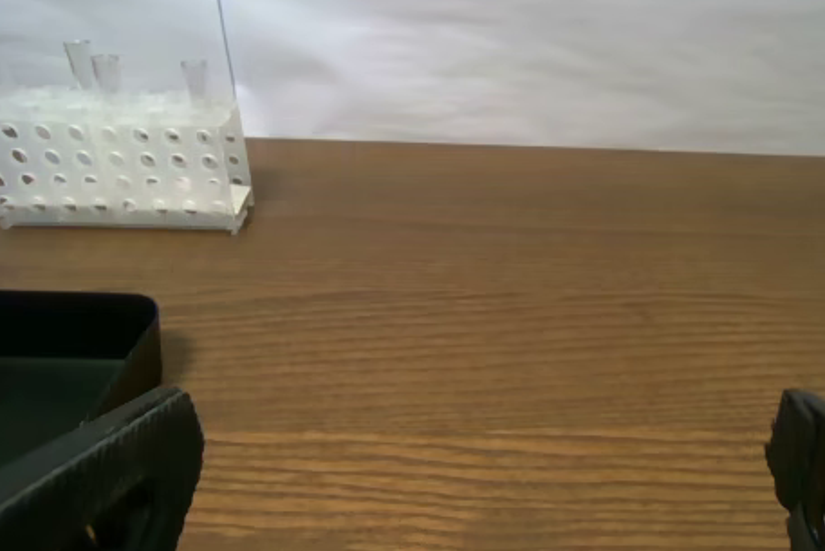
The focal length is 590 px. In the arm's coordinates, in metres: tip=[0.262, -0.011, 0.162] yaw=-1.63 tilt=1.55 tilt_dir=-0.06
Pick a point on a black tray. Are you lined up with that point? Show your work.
Black tray: pixel (29, 360)
Where the gripper would land if it went straight down: below the picture
Error right in the picture ~ -0.252 m
Error up in the picture ~ 0.176 m
Picture right, in the arm's axes = (cos(yaw), sin(yaw)) = (cos(-1.63), sin(-1.63)) = (-0.059, -0.998)
Picture up, in the arm's axes = (-sin(yaw), cos(yaw)) = (0.998, -0.059)
Move = error right * picture right + error up * picture up = -0.252 * (-0.059, -0.998) + 0.176 * (0.998, -0.059) = (0.191, 0.241) m
Target = tip + move = (0.262, -0.011) + (0.191, 0.241) = (0.453, 0.230) m
Length of the move = sqrt(0.191**2 + 0.241**2) = 0.308 m
Lined up (within 0.02 m)? 0.308 >= 0.02, so no
